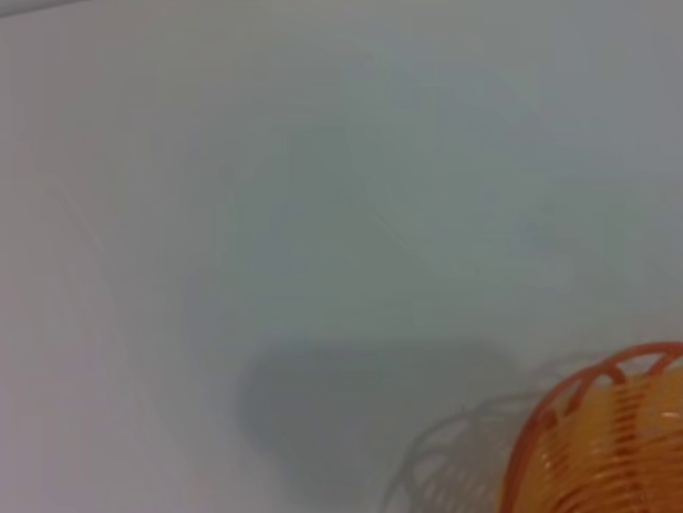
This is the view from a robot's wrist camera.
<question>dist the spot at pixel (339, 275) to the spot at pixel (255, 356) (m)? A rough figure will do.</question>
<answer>0.05 meters</answer>
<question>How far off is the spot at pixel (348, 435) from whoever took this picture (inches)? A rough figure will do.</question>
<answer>10 inches</answer>
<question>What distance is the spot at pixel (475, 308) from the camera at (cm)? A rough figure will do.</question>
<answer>28 centimeters</answer>
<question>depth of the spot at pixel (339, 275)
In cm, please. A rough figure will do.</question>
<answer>28 centimeters</answer>
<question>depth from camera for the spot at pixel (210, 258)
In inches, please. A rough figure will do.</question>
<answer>11 inches</answer>
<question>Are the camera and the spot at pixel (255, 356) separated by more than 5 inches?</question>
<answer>yep</answer>
